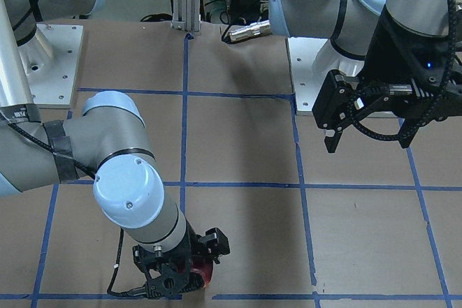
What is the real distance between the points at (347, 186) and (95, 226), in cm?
50.3
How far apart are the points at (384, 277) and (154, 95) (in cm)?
62.1
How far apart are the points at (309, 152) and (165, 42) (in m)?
0.45
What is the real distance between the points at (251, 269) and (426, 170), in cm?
43.9
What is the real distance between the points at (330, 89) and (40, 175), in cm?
36.0
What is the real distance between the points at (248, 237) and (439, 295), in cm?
35.8
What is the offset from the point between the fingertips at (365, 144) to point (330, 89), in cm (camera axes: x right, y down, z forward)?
-6.1, -4.2, -8.4
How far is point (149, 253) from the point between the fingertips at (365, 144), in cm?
31.7
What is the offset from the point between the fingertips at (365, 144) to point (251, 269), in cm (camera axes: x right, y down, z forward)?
-11.6, 17.9, 30.6
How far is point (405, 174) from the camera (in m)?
1.01
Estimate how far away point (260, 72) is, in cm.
113.5
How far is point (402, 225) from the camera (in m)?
0.95
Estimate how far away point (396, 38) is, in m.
0.43
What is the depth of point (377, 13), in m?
0.93
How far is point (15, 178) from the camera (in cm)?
59.5
